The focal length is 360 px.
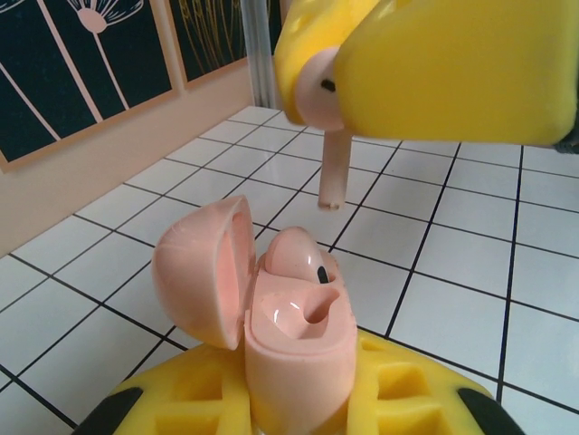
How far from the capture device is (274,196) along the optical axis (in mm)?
562

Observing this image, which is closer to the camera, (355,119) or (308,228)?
(355,119)

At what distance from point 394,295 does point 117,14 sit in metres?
0.572

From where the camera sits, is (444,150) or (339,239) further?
(444,150)

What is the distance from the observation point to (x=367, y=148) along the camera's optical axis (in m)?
0.666

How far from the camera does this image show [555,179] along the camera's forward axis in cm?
54.3

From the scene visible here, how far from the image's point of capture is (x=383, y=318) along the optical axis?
366 mm

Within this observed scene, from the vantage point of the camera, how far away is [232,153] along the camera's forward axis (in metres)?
0.689

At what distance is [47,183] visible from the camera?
0.516 metres

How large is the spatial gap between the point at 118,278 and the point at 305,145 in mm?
414

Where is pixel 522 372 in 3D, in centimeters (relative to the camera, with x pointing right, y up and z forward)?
(20.6, -13.4, 31.1)

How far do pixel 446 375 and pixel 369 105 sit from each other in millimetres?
51

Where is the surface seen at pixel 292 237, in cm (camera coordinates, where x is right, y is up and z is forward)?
(0.1, -0.4, 8.4)

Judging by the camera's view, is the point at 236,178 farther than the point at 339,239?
Yes

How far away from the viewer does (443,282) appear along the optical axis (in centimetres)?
39.9

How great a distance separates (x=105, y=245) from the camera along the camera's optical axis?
493 millimetres

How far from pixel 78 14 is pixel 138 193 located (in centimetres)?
26.7
